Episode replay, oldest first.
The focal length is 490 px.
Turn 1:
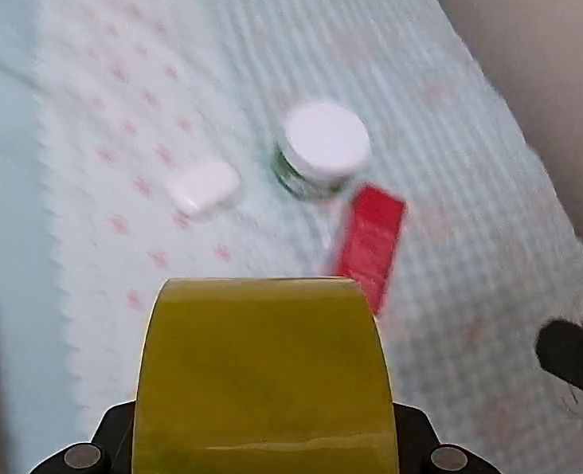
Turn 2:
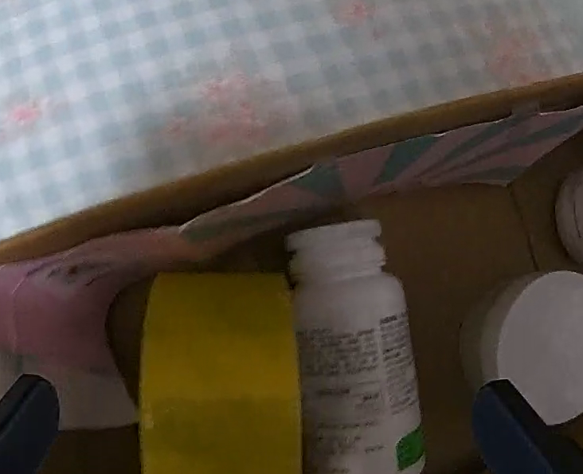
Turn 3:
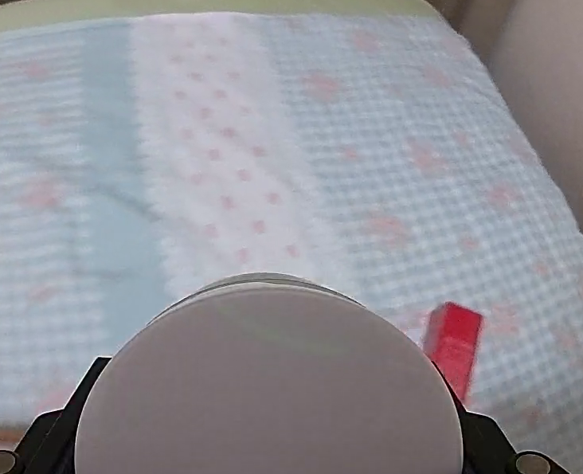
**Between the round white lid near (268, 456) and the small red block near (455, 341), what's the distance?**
The distance is about 367 millimeters.

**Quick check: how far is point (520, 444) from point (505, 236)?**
I get 225 millimeters.

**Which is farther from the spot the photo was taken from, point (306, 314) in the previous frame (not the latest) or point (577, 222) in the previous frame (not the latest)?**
Point (577, 222) in the previous frame (not the latest), it's more distant.

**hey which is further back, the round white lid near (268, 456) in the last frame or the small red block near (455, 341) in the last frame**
The small red block, it's more distant.

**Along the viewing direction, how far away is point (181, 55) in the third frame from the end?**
I'd estimate 420 millimeters.

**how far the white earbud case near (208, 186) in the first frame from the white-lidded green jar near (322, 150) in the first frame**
approx 90 millimeters

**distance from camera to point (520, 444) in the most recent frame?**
395 millimeters or so.

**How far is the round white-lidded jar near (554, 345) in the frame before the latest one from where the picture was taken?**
About 171 millimeters.

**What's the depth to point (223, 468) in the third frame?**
67 millimeters, roughly.

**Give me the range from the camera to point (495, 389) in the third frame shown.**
I'd say 420 millimeters.

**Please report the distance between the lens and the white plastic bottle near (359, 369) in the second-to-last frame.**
Depth: 159 millimeters.

